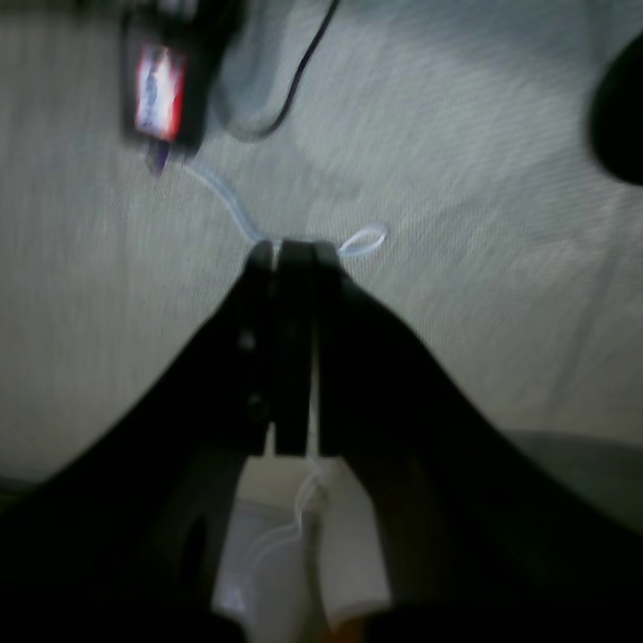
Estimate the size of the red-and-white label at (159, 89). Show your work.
Actual size ≈ 10.0 cm
Edges: (156, 137), (162, 47)
Size in the image = √((162 - 156)² + (137 - 47)²) = 90 px
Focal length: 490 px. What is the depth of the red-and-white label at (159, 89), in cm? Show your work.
Depth = focal length · actual size / size in the image = 490 · 10.0 / 90 = 54.4 cm
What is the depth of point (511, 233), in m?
0.71
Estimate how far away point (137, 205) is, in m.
0.74
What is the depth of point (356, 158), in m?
0.65
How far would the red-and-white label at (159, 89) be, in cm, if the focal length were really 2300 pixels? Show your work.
Depth = focal length · actual size / size in the image = 2300 · 10.0 / 90 = 255.6 cm
